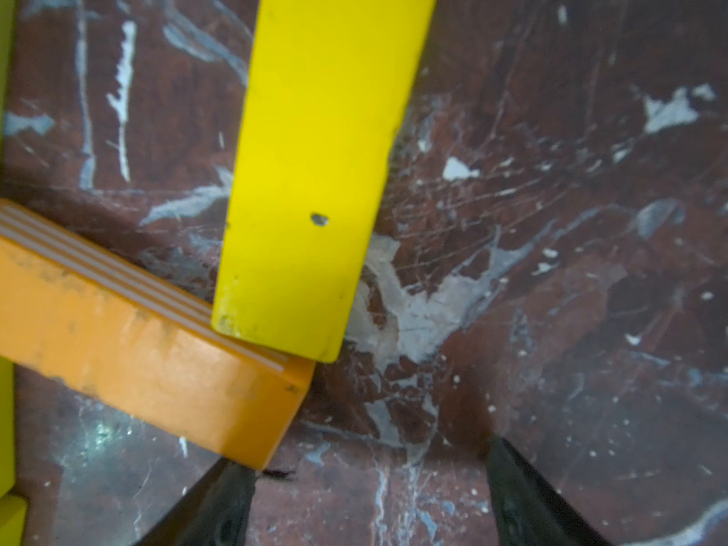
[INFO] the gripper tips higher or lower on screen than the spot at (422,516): Higher
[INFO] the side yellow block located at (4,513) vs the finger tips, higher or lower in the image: Lower
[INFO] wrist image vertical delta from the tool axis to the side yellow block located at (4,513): Down 1.9 cm
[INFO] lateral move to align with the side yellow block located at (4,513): Left 11.7 cm
